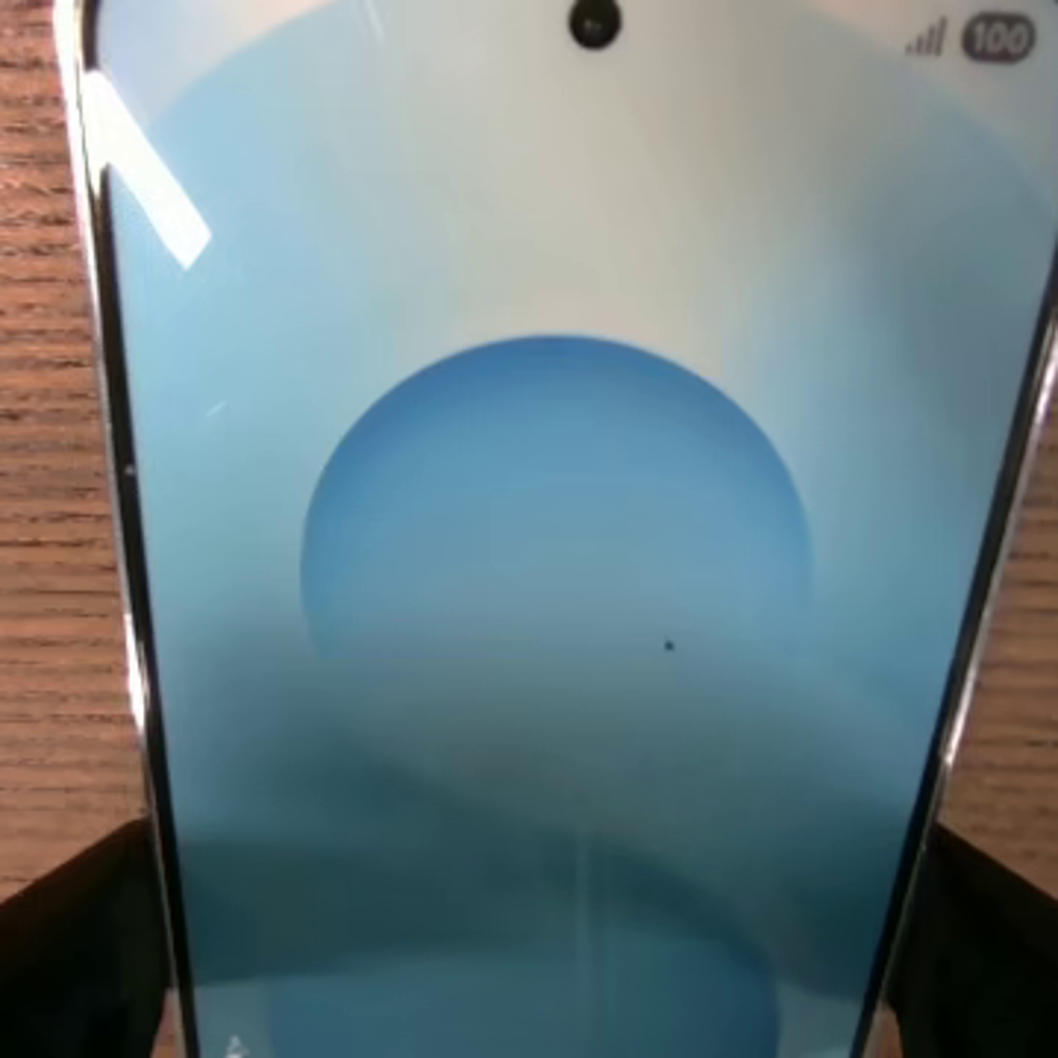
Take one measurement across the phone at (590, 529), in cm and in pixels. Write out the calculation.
Real size ≈ 7.7 cm
Edge pixels: (121, 529), (1006, 529)
Apparent size = 1006 - 121 = 885 px
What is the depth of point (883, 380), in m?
0.08
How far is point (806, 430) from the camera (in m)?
0.08
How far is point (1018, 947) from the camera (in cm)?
7.1
